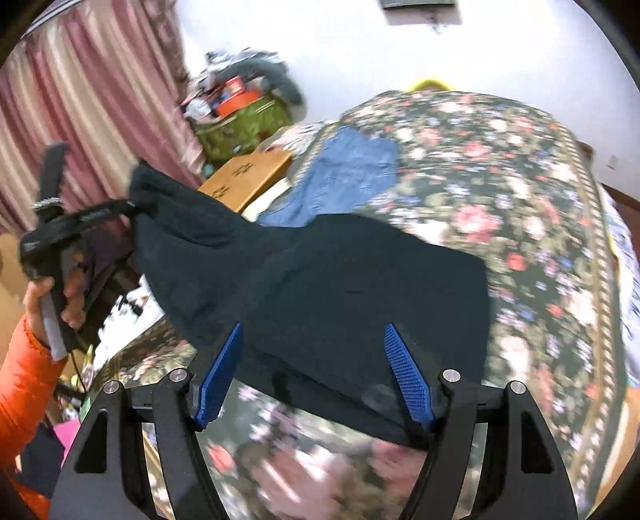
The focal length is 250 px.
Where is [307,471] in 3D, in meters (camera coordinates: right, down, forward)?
(-0.003, 0.125, 0.111)

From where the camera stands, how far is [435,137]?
0.490 metres

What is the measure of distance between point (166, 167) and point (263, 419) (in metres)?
1.744

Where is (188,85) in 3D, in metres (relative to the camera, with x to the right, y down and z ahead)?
(-0.964, -1.401, 1.362)

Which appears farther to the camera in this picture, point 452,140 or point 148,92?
point 148,92

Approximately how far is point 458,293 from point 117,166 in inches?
68.72

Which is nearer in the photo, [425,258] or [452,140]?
[425,258]

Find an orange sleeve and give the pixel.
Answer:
(23,369)

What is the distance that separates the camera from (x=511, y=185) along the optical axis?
0.875 ft

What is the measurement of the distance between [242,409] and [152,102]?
195.2 cm

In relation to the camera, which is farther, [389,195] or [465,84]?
[465,84]

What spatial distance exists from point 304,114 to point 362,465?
187.0cm

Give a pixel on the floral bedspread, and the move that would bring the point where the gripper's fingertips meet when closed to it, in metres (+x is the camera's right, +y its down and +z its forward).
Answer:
(520, 209), offset (0.294, -0.116, 0.123)

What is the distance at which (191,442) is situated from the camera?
46 mm

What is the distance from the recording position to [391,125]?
55.2 centimetres

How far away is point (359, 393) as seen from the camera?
0.140m

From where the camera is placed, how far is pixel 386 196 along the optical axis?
12.81 inches

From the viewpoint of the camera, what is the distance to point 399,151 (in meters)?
0.520

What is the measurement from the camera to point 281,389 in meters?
0.157
